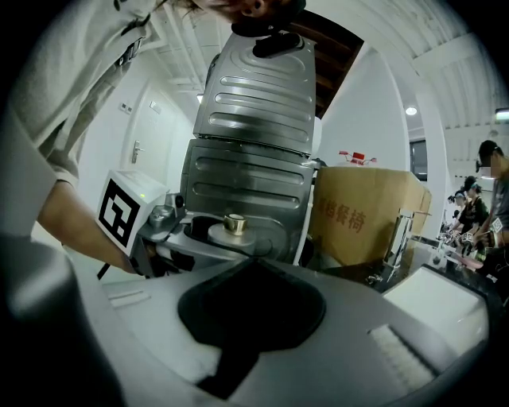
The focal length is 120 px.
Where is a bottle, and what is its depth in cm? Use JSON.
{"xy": [231, 226], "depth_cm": 15.0}
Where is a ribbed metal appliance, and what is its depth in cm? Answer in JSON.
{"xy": [254, 144], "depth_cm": 41.1}
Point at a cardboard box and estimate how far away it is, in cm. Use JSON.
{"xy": [365, 215], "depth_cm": 37.2}
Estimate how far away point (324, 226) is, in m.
0.605
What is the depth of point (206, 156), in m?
0.392
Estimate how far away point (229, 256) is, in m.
0.113
